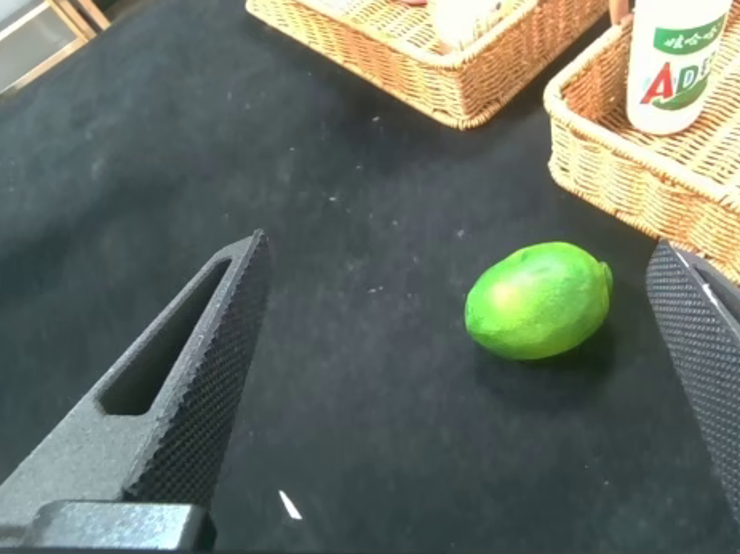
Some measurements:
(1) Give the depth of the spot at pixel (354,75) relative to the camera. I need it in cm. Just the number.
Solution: 51.5
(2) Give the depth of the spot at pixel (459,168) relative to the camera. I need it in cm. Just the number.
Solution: 40.7
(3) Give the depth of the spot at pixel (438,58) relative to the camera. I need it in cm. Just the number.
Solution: 37.9
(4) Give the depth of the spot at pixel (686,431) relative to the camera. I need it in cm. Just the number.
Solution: 25.7
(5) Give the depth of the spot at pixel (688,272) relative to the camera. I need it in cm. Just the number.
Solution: 10.3
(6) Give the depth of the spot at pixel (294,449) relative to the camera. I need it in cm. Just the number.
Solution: 33.1
